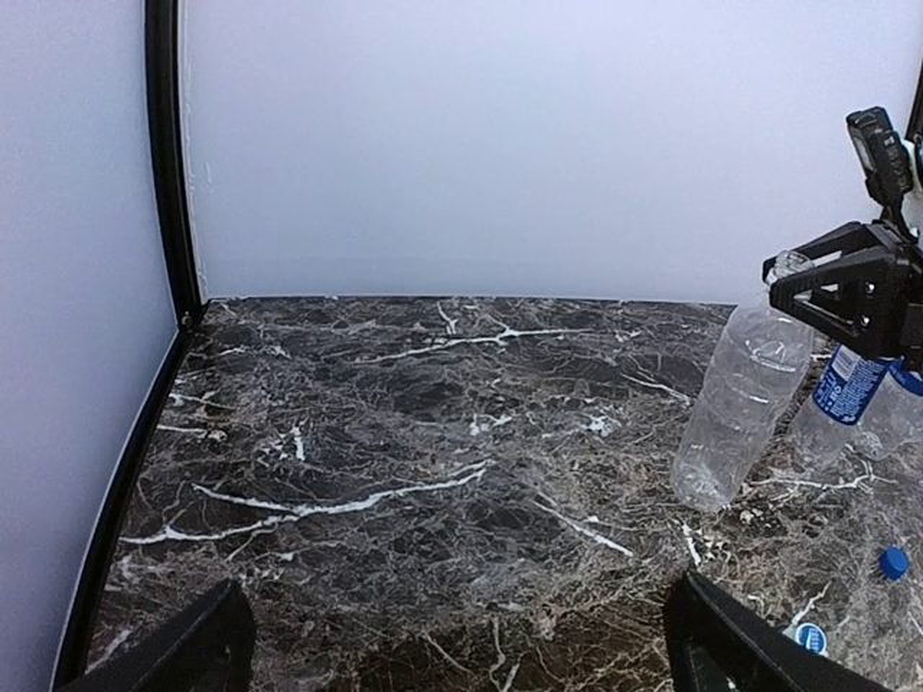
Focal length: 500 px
fingertip-to-ribbed bottle at (736,405) lateral offset: right 19 cm
fingertip-to-labelled bottle at (844,402) lateral offset: right 36 cm
the ribbed bottle at (736,405) ahead of fingertips along the gripper's axis: 19 cm
fingertip plane to the labelled bottle at (844,402): 24 cm
